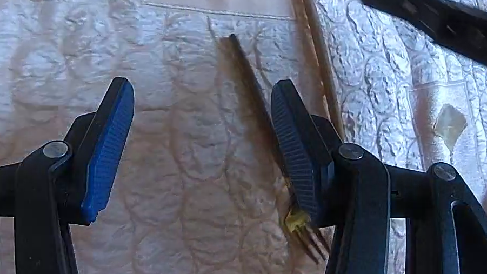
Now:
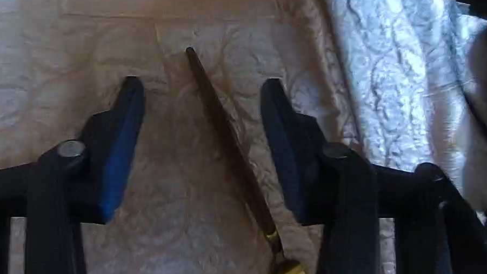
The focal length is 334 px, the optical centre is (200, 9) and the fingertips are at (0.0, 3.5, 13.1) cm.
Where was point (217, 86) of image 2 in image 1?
[251, 63]
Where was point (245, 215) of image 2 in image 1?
[270, 162]
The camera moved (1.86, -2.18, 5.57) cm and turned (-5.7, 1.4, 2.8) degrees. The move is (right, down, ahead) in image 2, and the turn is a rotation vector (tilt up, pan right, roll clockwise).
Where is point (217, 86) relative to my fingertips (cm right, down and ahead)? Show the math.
Same point in image 1: (251, 63)
Lens distortion: small
Without the rotation = (251, 63) rotated by (5.7, -1.4, -2.8) degrees = (244, 27)
Parallax in y = 27 - 86 = -59 px
Pixels from centre = 27 - 9 = 18 px
Depth = (focal length * move down - pixels from centre * move ahead) / parallax = (334 * (-2.18) - 18 * 5.57) / (-59) = (-728.12 - 100.26) / (-59) = -828.38 / (-59) = 14.0 cm
Right of the camera = (x - centre x) * depth / focal length = (217 - 200) * 14.0 / 334 = 0.7 cm
Down from the camera = (y - centre y) * depth / focal length = (86 - 9) * 14.0 / 334 = 3.2 cm
Offset = (right, down, depth) - fingertips = (0.7, 3.2, 14.0) - (0.0, 3.5, 13.1) = (0.7, -0.3, 0.9) cm
Between the fingers? maybe
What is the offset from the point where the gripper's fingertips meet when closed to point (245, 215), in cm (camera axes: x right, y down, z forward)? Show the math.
Same point in image 1: (270, 162)
Lens distortion: too large to triangulate
Estimated depth ~ 12.0 cm
Right of the camera ~ 1.9 cm
Down from the camera ~ 8.6 cm
Offset = (right, down, depth) - fingertips = (1.9, 8.6, 12.0) - (0.0, 3.5, 13.1) = (1.9, 5.1, -1.1) cm
Between the fingers? no
